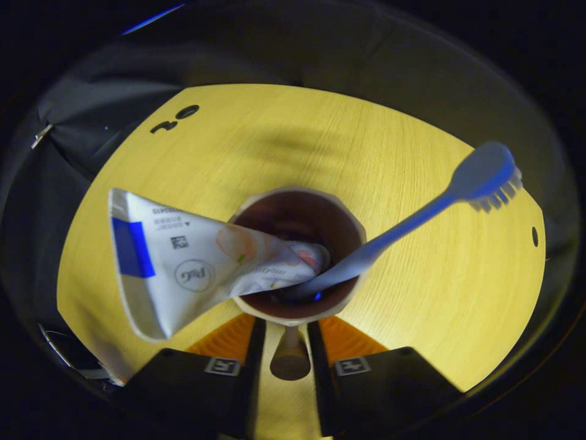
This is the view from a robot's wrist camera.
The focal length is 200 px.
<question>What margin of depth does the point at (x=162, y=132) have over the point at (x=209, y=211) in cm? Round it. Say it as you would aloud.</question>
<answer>seven centimetres</answer>
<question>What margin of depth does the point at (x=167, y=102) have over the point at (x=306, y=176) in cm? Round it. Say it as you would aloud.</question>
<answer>eleven centimetres</answer>
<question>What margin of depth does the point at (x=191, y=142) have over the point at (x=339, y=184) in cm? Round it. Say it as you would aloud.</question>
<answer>four centimetres</answer>
